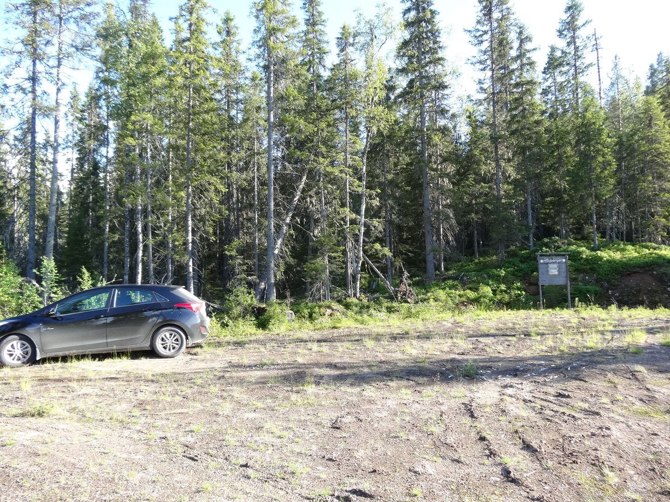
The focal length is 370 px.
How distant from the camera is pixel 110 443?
3.62 m

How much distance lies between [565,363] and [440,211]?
63.4 feet

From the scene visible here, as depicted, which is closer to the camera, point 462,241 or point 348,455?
point 348,455

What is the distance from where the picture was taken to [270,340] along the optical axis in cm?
984

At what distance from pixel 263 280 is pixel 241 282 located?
3.14 metres

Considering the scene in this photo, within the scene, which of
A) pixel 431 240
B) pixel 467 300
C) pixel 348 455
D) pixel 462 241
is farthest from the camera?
pixel 462 241

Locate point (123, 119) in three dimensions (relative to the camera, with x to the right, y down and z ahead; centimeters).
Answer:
(-1028, -637, 1781)

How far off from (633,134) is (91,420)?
132 ft

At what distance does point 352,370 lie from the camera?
247 inches

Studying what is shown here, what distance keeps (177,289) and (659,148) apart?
38.3 m

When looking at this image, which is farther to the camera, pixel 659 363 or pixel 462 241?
pixel 462 241

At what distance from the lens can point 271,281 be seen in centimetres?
1617

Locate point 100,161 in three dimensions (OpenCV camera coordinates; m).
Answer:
(-18.53, -7.12, 29.06)

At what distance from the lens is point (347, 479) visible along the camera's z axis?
3.02m

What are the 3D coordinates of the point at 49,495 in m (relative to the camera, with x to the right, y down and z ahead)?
(-2.08, 1.78, 2.67)

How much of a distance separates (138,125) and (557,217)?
1261 inches

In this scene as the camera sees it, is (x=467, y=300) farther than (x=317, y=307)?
Yes

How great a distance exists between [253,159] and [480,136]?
17673mm

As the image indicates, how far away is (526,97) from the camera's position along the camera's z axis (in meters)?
27.9

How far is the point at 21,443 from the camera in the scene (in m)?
3.52

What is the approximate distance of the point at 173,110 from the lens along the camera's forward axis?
16734 mm

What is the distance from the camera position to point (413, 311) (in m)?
14.8

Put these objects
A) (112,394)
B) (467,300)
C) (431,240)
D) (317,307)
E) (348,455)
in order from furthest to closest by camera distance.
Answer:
(431,240)
(467,300)
(317,307)
(112,394)
(348,455)
